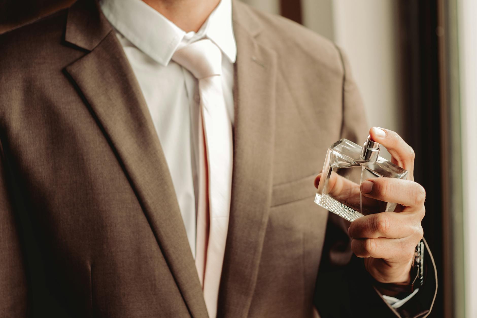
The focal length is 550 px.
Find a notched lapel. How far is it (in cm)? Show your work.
Position in the image: (136, 152)
Edge pixels: (69, 21), (205, 315)
Span in pixels = sqrt((205 - 69)^2 + (315 - 21)^2) = 324 px
Physical span ≈ 31.7 cm
Depth = focal length * physical span / span in pixels = 550 * 31.7 / 324 = 53.8 cm
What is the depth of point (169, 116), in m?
0.576
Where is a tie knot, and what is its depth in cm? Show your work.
Position in the image: (200, 59)
Edge pixels: (174, 53), (221, 63)
Span in pixels = sqrt((221 - 174)^2 + (63 - 53)^2) = 48 px
Physical span ≈ 5.0 cm
Depth = focal length * physical span / span in pixels = 550 * 5.0 / 48 = 57.3 cm
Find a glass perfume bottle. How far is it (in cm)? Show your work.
Position in the image: (351, 178)
Edge pixels: (332, 211), (377, 143)
Span in pixels = sqrt((377 - 332)^2 + (211 - 143)^2) = 82 px
Physical span ≈ 7.3 cm
Depth = focal length * physical span / span in pixels = 550 * 7.3 / 82 = 49.0 cm
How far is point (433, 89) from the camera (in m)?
0.747
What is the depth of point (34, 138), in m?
0.528
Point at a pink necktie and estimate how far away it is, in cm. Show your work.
Position in the image: (210, 165)
Edge pixels: (206, 39), (214, 316)
Span in pixels = sqrt((214 - 206)^2 + (316 - 39)^2) = 277 px
Physical span ≈ 28.9 cm
Depth = focal length * physical span / span in pixels = 550 * 28.9 / 277 = 57.4 cm
